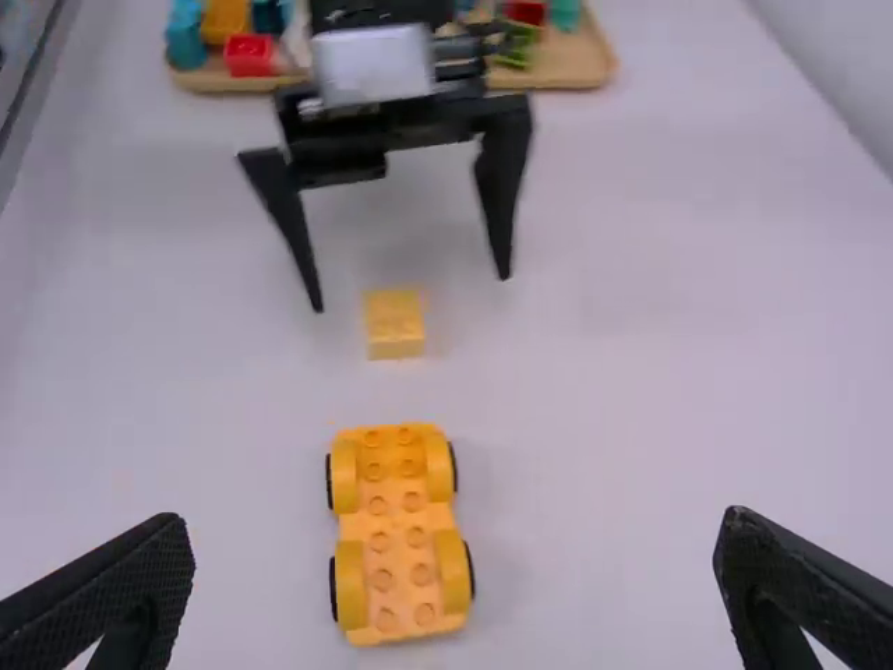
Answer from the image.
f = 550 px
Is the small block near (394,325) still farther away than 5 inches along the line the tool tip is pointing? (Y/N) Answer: Y
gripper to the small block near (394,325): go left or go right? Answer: left
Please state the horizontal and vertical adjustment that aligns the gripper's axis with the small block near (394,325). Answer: left by 1.2 inches, down by 2.0 inches
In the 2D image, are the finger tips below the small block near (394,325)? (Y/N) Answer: Y
